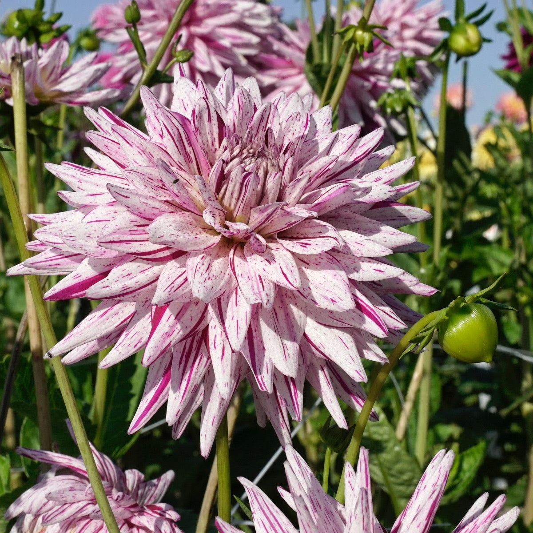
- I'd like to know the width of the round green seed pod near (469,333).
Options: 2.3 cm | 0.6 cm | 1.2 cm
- 2.3 cm
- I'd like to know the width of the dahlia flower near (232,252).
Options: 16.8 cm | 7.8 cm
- 16.8 cm
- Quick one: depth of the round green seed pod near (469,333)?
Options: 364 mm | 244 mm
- 364 mm
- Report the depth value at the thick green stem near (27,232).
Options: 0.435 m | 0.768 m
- 0.435 m
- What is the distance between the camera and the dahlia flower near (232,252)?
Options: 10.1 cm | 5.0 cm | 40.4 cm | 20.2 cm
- 40.4 cm
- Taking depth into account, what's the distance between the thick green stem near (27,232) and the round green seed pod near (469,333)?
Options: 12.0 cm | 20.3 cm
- 20.3 cm
